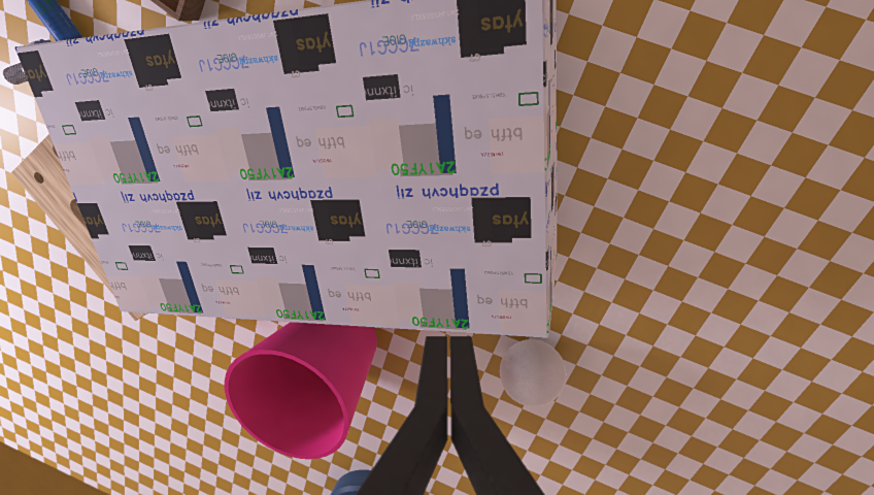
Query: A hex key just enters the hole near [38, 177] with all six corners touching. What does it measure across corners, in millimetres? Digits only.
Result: 8
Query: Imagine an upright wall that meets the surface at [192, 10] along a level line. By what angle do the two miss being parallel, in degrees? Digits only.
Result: 0
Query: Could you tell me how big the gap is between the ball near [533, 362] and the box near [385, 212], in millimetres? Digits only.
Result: 54
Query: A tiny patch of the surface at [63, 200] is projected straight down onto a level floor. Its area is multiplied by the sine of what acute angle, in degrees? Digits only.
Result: 90
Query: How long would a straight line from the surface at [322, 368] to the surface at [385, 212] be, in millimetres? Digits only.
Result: 121
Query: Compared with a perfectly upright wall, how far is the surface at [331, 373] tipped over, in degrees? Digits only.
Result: 8
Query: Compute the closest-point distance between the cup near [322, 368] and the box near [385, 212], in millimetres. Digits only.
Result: 27
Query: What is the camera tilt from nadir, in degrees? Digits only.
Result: 29
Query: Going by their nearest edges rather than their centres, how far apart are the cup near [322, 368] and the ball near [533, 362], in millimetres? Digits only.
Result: 91
